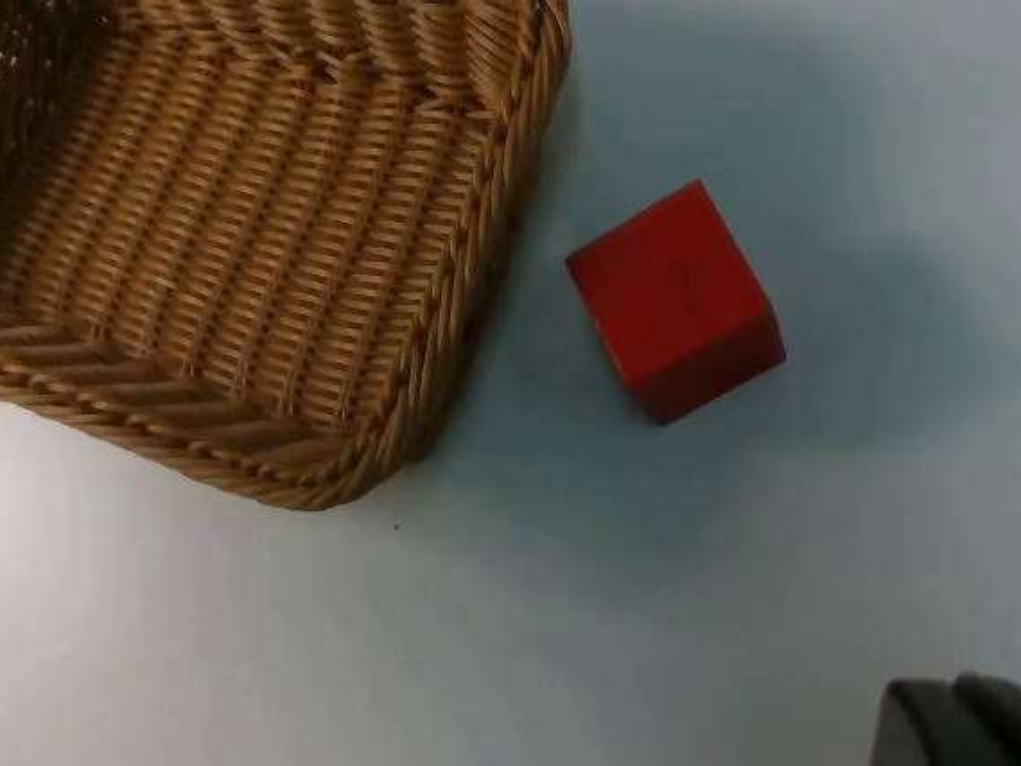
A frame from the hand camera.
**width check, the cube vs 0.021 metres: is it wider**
yes

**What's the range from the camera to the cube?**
0.326 metres

